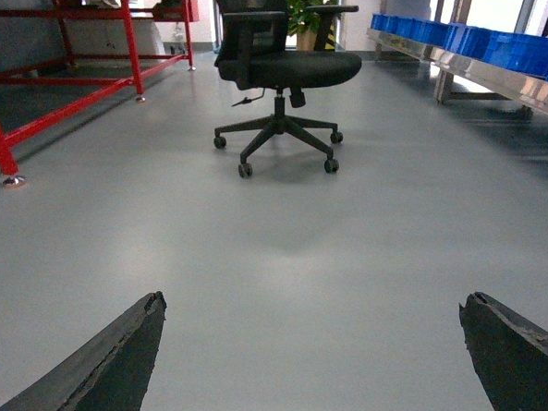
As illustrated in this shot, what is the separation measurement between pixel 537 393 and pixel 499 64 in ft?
6.796

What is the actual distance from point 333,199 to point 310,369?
76.0cm

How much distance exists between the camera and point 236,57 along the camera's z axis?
1.581 metres

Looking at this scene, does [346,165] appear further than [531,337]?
Yes

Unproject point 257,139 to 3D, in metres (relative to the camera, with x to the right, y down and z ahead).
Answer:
(-0.074, -0.288, 1.643)

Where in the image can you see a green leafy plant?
(298, 4)

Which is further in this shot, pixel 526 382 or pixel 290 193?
pixel 290 193

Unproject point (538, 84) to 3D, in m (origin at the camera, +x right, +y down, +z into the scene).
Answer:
(1.039, -0.476, 1.455)

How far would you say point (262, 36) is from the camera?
1700mm

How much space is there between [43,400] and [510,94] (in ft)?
6.429

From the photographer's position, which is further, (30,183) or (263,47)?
(263,47)

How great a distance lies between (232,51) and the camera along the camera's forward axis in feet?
5.107

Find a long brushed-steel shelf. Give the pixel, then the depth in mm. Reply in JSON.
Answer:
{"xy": [506, 82], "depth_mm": 1655}

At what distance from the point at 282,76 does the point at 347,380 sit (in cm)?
107.3

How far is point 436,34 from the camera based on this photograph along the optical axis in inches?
99.09

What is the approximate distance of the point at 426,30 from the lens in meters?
2.625

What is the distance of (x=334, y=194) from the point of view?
1.433 m

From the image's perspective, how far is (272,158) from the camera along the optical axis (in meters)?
1.762

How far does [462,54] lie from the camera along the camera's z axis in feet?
6.797
